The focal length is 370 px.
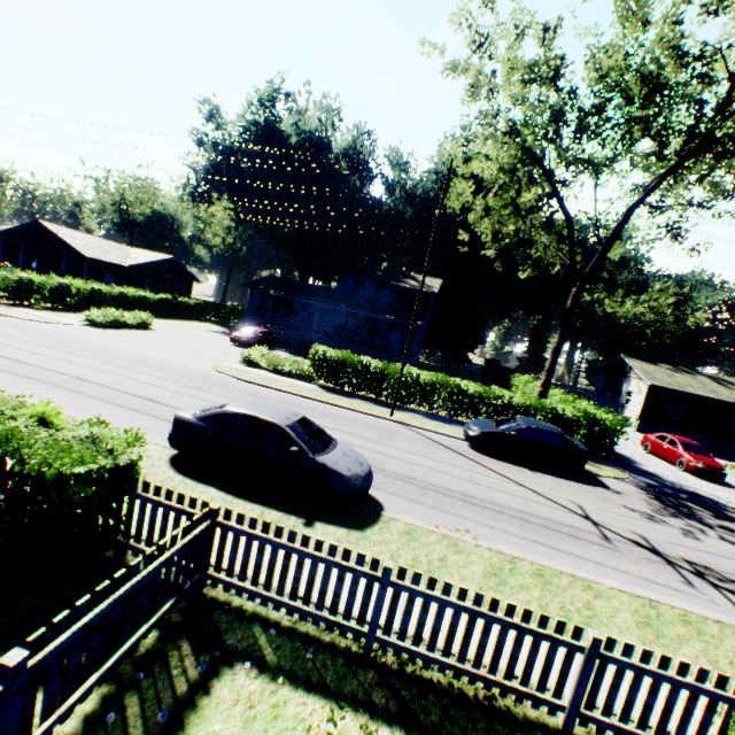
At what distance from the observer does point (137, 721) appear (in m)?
3.56

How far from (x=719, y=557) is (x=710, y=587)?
255 cm

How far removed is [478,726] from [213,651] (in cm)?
322

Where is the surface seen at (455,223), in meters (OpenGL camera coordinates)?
(12.92, 21.20, -54.06)

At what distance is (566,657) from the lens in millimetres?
4414

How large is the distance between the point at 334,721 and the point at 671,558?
10080 mm

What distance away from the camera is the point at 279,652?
4.59 meters

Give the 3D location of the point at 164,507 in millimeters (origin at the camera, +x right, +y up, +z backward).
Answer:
(-2913, -2005, -5281)

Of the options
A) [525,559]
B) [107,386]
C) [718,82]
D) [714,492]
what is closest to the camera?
[525,559]

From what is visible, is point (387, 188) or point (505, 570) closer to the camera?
point (505, 570)

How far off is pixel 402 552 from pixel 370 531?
81cm

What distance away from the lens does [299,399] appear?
57.4ft

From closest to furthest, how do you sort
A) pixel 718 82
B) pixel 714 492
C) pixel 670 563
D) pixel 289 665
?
pixel 289 665 → pixel 670 563 → pixel 718 82 → pixel 714 492

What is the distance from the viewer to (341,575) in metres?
4.89

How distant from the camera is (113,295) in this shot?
34094 millimetres

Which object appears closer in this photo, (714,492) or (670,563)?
(670,563)

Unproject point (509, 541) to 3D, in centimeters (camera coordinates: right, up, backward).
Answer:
(333, -408, -862)

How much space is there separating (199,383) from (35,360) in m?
5.87

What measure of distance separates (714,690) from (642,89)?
17754 mm

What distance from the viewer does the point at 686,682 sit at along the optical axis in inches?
163

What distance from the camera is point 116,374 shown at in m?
14.6

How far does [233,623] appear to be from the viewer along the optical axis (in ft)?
15.9

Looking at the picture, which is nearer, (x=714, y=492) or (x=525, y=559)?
(x=525, y=559)
